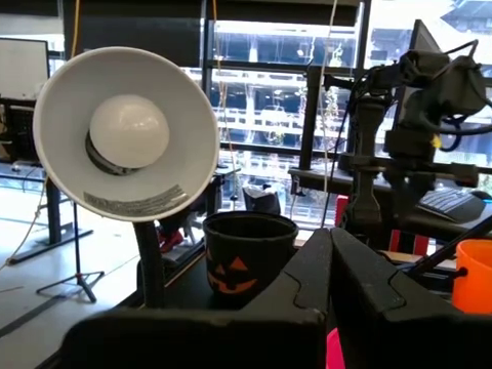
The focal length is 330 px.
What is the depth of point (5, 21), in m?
3.312
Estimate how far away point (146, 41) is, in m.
3.215
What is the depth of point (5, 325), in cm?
179.6
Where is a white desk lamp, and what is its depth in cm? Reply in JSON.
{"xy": [124, 133], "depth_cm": 25.6}
